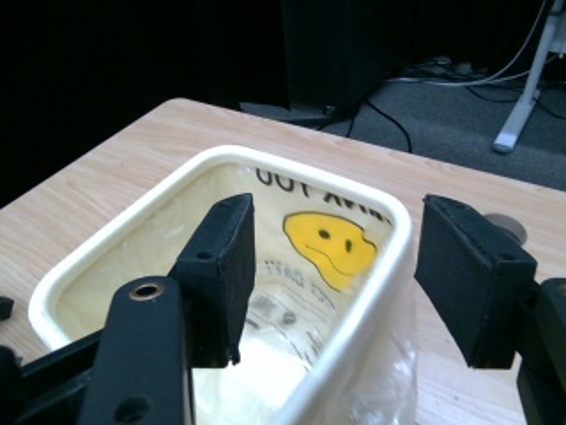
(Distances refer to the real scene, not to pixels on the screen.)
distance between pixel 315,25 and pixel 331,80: 22.4 centimetres
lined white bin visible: yes
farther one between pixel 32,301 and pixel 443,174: pixel 443,174
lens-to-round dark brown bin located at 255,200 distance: not in this picture
